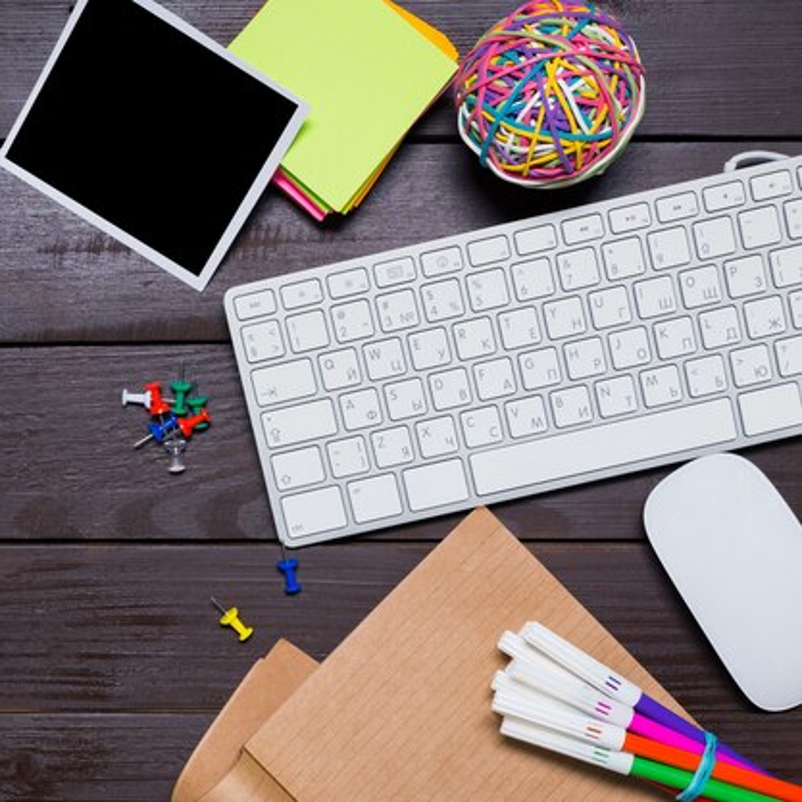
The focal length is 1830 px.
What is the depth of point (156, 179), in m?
0.78
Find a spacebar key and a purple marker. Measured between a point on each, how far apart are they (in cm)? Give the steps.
Spacebar key: pixel (602, 447), depth ≈ 76.8 cm
Purple marker: pixel (618, 687), depth ≈ 74.1 cm
Gap in the image plane ≈ 9.7 cm
Depth gap = 76.8 − 74.1 = 2.7 cm
Distance = √(gap in the image plane² + depth gap²) = √(9.7² + 2.7²) = 10.1 cm
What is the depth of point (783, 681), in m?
0.76
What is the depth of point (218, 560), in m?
0.79
